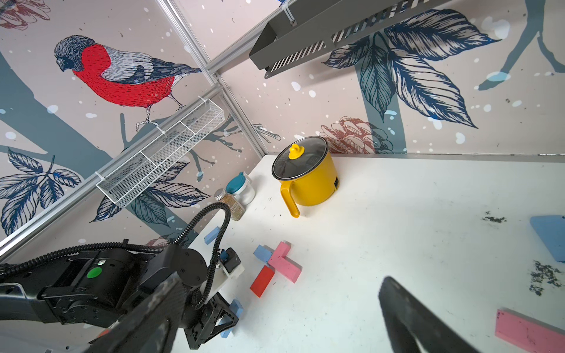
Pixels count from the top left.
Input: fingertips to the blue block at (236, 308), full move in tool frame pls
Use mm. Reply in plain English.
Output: In the tool frame, the blue block at (236, 308) is offset from the fingertips by 98 millimeters left, 345 millimeters down and 199 millimeters forward.
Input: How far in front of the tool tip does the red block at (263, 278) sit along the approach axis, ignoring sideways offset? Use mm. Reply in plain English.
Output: The approach depth from the fingertips to the red block at (263, 278) is about 256 millimeters.
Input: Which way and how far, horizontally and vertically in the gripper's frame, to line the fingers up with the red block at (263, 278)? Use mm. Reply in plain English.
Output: The alignment correction needed for the red block at (263, 278) in the gripper's frame is 43 millimeters left and 329 millimeters down.
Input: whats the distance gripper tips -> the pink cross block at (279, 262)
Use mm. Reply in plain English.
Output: The pink cross block at (279, 262) is located 412 millimeters from the end effector's fingertips.
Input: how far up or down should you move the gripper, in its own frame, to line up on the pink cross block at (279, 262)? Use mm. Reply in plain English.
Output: The up/down offset of the pink cross block at (279, 262) from the tool axis, in the gripper frame, is 304 millimeters down.
